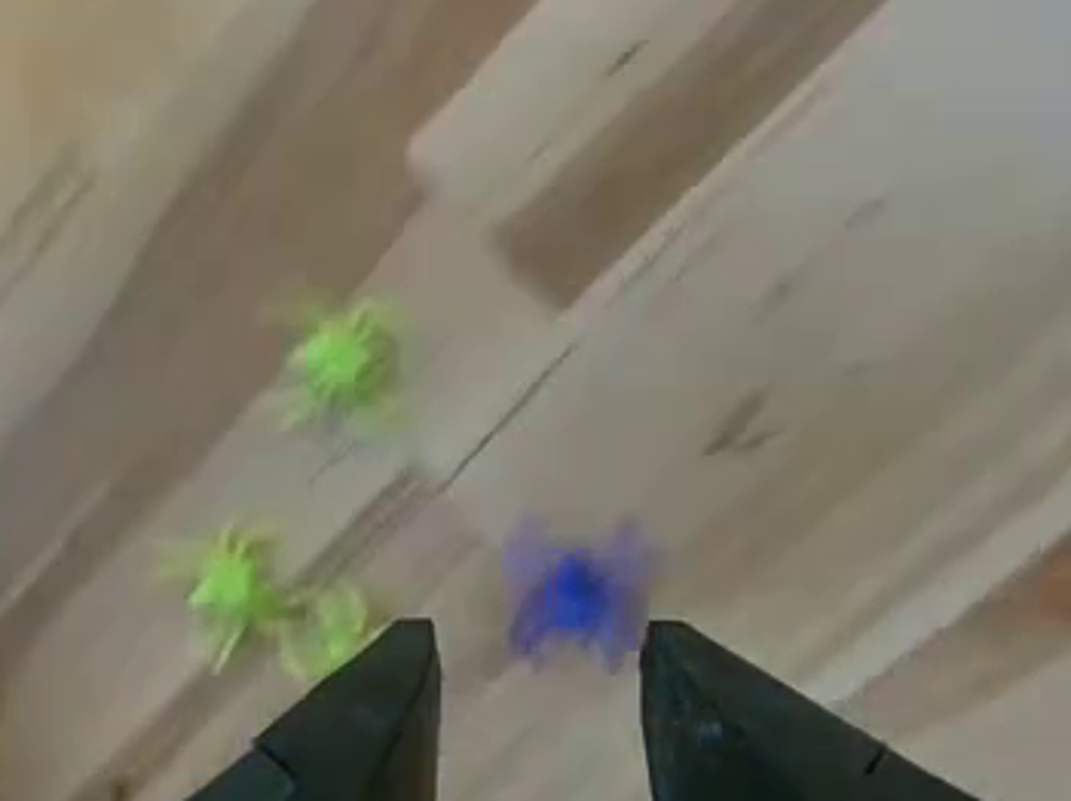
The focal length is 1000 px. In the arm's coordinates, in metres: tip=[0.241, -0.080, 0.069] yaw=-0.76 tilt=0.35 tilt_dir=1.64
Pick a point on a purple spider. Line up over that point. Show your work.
Purple spider: pixel (579, 585)
Where the gripper would land: (629, 552)
Gap right in the picture ~ -0.009 m
Gap up in the picture ~ -0.008 m
Picture right, in the arm's axes = (cos(yaw), sin(yaw)) = (cos(-0.76), sin(-0.76)) = (0.725, -0.689)
Picture up, in the arm's axes = (-sin(yaw), cos(yaw)) = (0.689, 0.725)
Move = gap right * picture right + gap up * picture up = -0.009 * (0.725, -0.689) + (-0.008) * (0.689, 0.725) = (-0.012, 0.000) m
New position = tip + move = (0.241, -0.080) + (-0.012, 0.000) = (0.229, -0.080) m
Length of the move = sqrt((-0.012)**2 + 0.000**2) = 0.012 m
Lined up to begin with (within 0.02 m)? 0.012 < 0.02, so yes
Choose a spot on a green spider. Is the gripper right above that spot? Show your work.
Green spider: pixel (347, 353)
Where the gripper would land: (629, 552)
Gap right in the picture ~ -0.056 m
Gap up in the picture ~ 0.039 m
Picture right, in the arm's axes = (cos(yaw), sin(yaw)) = (cos(-0.76), sin(-0.76)) = (0.725, -0.689)
Picture up, in the arm's axes = (-sin(yaw), cos(yaw)) = (0.689, 0.725)
Move = gap right * picture right + gap up * picture up = -0.056 * (0.725, -0.689) + 0.039 * (0.689, 0.725) = (-0.014, 0.067) m
New position = tip + move = (0.241, -0.080) + (-0.014, 0.067) = (0.227, -0.013) m
Length of the move = sqrt((-0.014)**2 + 0.067**2) = 0.068 m
Lined up (within 0.02 m)? 0.068 >= 0.02, so no
